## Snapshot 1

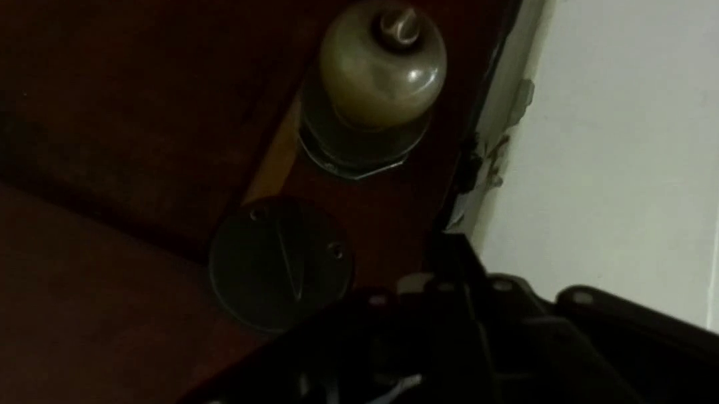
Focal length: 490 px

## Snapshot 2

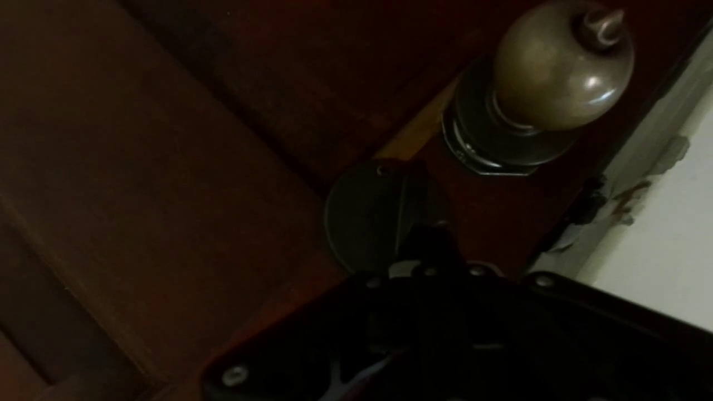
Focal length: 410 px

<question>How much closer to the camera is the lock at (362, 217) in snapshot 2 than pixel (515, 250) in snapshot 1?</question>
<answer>29 mm</answer>
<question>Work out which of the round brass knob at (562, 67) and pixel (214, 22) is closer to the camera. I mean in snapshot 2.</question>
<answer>the round brass knob at (562, 67)</answer>
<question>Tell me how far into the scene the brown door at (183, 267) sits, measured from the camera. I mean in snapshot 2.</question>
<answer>176 mm</answer>
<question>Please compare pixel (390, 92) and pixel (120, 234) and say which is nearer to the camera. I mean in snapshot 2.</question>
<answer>pixel (120, 234)</answer>
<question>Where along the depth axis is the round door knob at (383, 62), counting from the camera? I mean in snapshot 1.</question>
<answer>186 mm</answer>
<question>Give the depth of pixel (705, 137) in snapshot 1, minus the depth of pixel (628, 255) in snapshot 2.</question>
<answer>77 mm</answer>
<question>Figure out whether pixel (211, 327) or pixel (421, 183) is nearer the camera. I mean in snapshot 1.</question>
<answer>pixel (211, 327)</answer>
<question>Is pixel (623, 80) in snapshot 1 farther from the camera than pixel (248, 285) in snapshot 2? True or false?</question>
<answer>true</answer>
